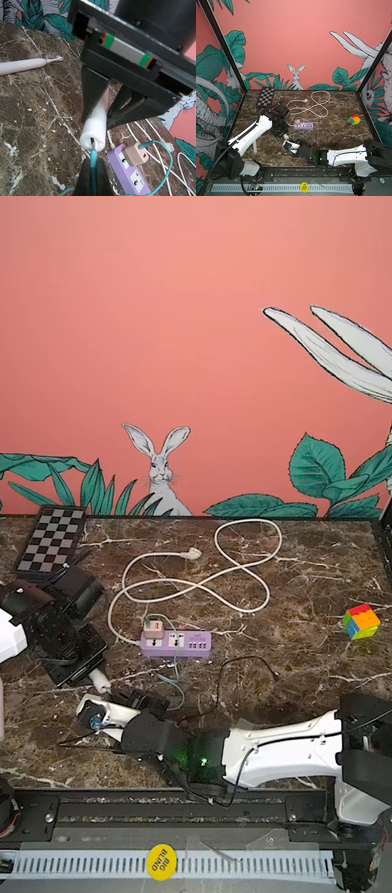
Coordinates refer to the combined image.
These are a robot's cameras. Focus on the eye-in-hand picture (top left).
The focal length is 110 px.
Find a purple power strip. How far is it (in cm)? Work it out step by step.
Location: (131, 173)
Opposite edges: (117, 178), (137, 167)
Span in pixels = √((137 - 117)² + (178 - 167)²) = 23 px
Physical span ≈ 5.6 cm
Distance = focal length · physical span / span in pixels = 110 · 5.6 / 23 = 26.8 cm
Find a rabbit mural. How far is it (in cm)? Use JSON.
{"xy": [187, 101], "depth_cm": 52.5}
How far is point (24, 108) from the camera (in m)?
0.240
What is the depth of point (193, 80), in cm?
6.7
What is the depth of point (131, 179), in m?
0.251
